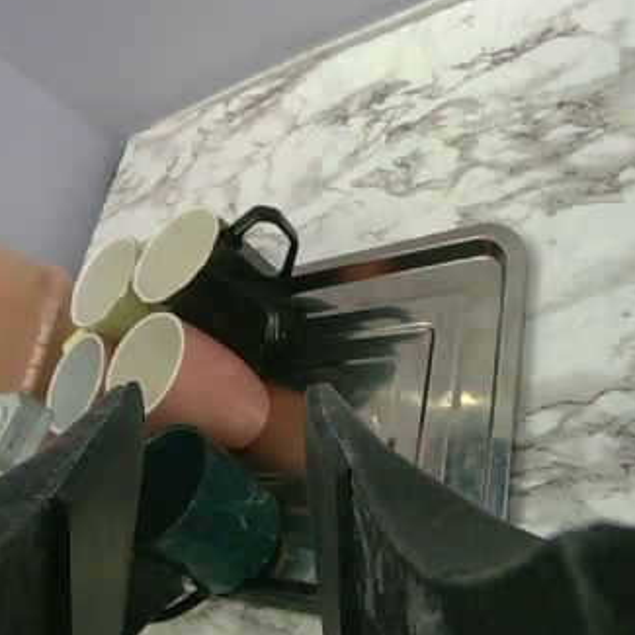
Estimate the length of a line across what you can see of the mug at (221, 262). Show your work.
Real size ≈ 12.1 cm
Edges: (161, 227), (297, 308)
Apparent size = sqrt((297 - 161)^2 + (308 - 227)^2) = 158 px
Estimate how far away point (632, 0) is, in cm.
52.2
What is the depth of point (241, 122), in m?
0.805
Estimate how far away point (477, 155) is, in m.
0.556
